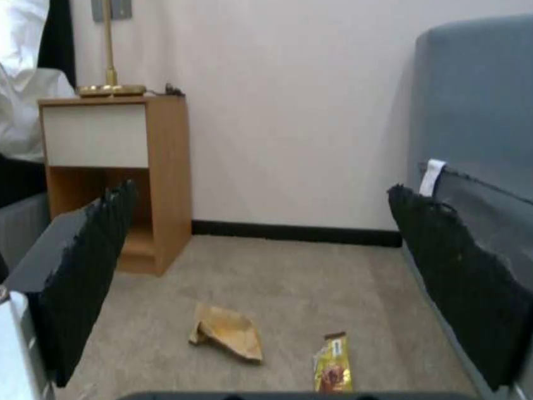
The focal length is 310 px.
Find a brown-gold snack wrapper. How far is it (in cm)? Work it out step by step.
Pixel: (330, 361)
Endpoints: (313, 363), (348, 361)
Size in the image = sqrt((348 - 313)^2 + (363 - 361)^2) = 35 px
Real size ≈ 7.3 cm
Depth = focal length * real size / size in the image = 310 * 7.3 / 35 = 64.7 cm
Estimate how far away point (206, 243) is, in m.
1.242
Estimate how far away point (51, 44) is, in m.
1.235
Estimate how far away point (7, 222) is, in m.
0.967
